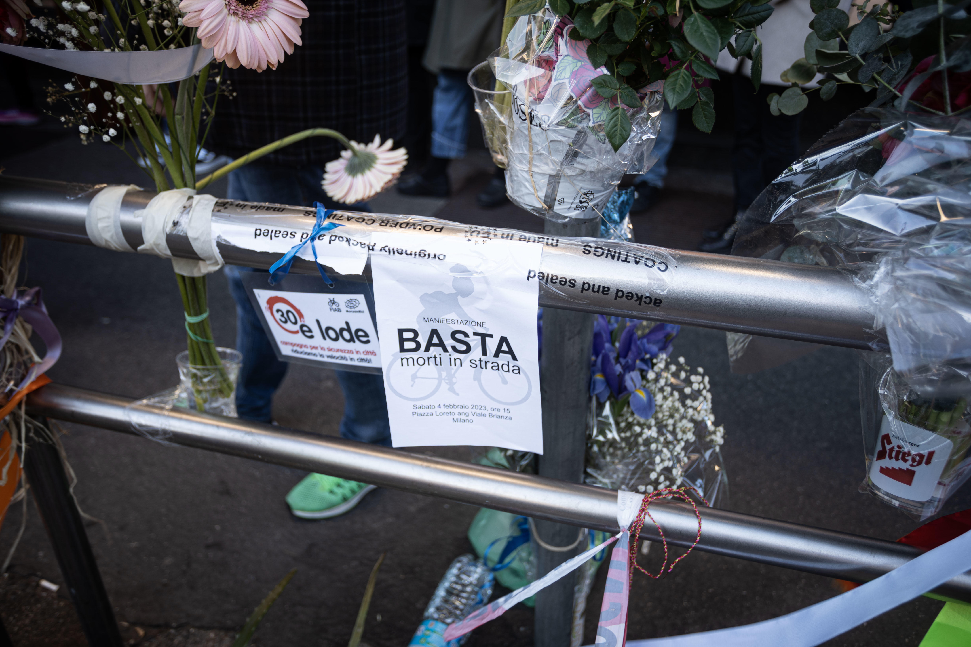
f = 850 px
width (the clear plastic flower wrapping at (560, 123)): 215 mm
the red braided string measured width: 74 mm
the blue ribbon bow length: 100 mm
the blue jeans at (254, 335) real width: 377 mm
